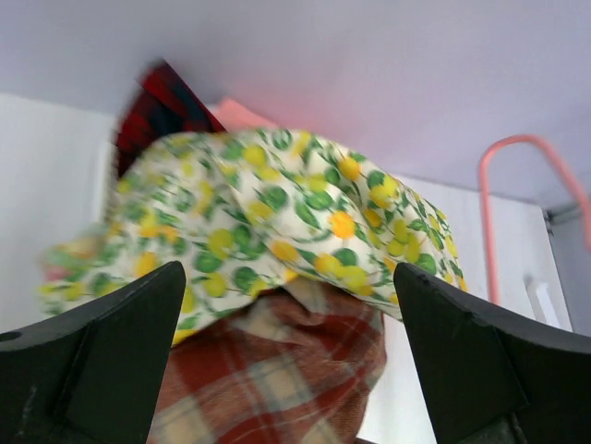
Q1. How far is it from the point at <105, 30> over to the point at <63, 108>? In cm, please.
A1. 17.4

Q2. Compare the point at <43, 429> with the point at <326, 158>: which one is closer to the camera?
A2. point at <43, 429>

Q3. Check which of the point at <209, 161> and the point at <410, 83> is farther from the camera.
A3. point at <410, 83>

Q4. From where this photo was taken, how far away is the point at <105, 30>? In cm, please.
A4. 38.6

